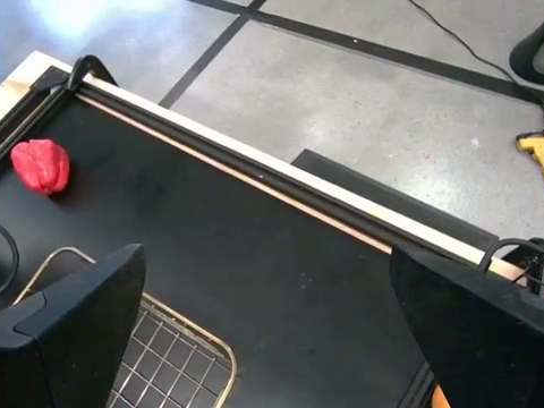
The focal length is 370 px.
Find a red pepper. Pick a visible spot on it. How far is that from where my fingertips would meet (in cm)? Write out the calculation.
Where the fingertips would meet: pixel (278, 267), depth: about 10.9 cm
Red pepper: pixel (40, 167), depth: about 51.8 cm
Ahead = object depth - fingertip depth = 51.8 - 10.9 = 40.9 cm
Right of the fingertips: about -29.6 cm
Down from the fingertips: about -7.1 cm
Straight-line distance = sqrt(ahead^2 + right^2 + down^2) = sqrt(40.9^2 + (-29.6)^2 + (-7.1)^2) = 51.0 cm
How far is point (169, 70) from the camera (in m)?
1.82
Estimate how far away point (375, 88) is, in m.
1.50
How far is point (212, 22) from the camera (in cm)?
191.5
